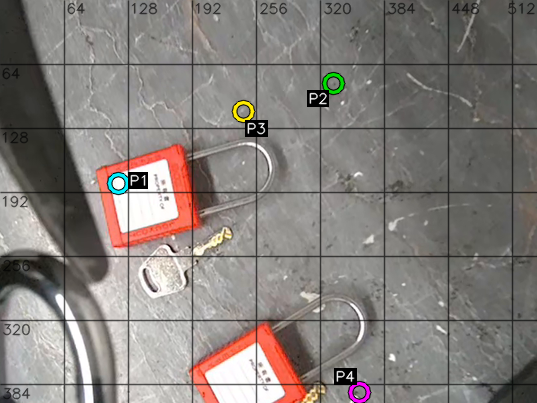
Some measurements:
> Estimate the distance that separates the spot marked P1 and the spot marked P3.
7.2 cm
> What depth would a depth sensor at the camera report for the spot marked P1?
26.7 cm
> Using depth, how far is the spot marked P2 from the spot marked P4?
14.2 cm
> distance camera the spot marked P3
28.8 cm
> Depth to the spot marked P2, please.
28.8 cm
